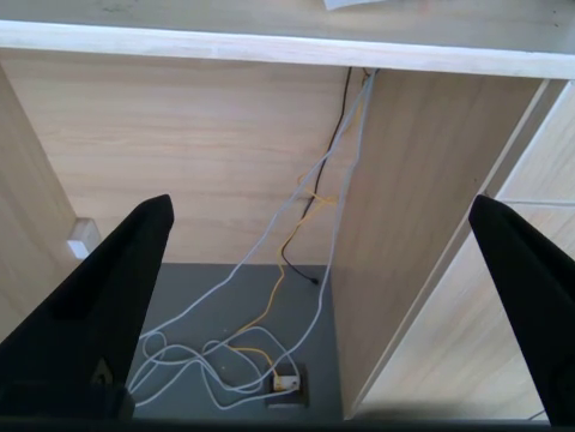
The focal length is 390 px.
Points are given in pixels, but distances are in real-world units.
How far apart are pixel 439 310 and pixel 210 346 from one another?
80.0cm

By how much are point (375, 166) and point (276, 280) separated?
615mm

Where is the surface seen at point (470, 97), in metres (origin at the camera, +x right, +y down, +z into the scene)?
(0.214, -0.137, 0.462)

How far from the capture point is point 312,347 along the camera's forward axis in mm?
1169

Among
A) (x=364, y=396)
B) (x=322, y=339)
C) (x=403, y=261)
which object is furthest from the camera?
(x=322, y=339)

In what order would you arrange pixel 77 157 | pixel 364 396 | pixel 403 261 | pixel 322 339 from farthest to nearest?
pixel 322 339
pixel 77 157
pixel 364 396
pixel 403 261

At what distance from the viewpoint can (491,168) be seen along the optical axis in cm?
40.4

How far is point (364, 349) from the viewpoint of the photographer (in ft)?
2.814

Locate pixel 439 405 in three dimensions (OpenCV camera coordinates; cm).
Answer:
(32.3, 40.0, 83.0)

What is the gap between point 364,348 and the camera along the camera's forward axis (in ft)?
2.816

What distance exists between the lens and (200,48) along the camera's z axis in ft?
0.685

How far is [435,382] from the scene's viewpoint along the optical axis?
0.741m

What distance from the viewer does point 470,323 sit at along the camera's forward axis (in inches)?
21.94

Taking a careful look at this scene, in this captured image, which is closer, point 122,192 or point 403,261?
point 403,261

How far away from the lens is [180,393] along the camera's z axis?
109.4cm

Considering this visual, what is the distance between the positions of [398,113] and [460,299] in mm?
341

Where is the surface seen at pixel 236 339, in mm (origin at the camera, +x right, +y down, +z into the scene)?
(-145, 365, 1184)

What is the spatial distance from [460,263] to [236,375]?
2.732ft

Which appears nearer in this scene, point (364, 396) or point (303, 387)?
point (364, 396)

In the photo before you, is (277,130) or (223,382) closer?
(277,130)

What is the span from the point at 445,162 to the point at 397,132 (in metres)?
0.190

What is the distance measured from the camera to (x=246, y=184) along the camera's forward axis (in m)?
1.078

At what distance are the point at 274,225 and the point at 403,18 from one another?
96.8 cm
